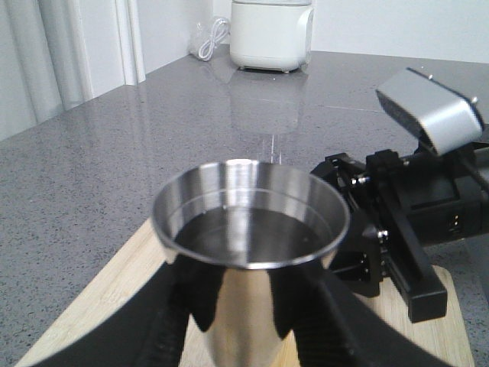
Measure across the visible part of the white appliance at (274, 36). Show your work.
Real span ≈ 21.1 cm
Edges: (230, 36), (311, 36)
Span in pixels = 311 - 230 = 81 px
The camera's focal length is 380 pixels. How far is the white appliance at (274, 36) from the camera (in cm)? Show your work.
Depth = focal length * real span / span in pixels = 380 * 21.1 / 81 = 99.0 cm
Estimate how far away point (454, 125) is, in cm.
19.9
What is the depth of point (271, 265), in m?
0.076
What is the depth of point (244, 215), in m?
0.111
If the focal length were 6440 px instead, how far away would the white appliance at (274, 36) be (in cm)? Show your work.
Depth = focal length * real span / span in pixels = 6440 * 21.1 / 81 = 1677.6 cm
